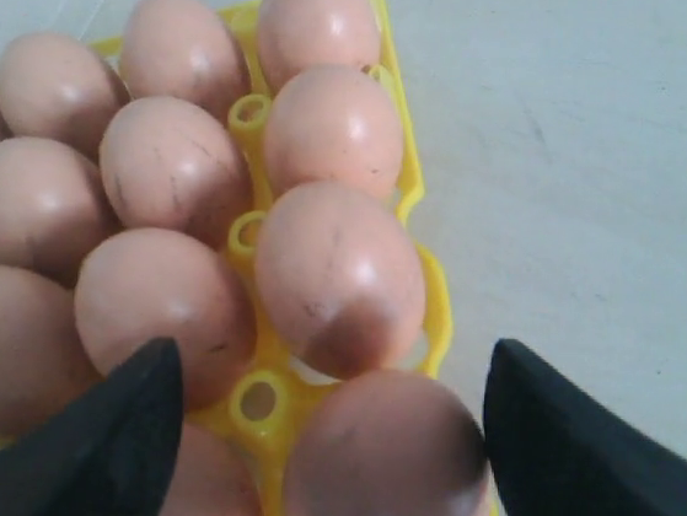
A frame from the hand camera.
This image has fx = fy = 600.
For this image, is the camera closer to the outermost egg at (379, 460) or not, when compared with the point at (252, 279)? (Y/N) Y.
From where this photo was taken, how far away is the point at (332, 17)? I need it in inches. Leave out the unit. 7.4
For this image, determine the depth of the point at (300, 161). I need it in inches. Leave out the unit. 6.5
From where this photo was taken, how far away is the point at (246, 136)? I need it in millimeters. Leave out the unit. 195
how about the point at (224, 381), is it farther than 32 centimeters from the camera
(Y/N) N.
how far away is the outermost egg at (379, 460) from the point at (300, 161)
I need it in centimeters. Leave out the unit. 8.5
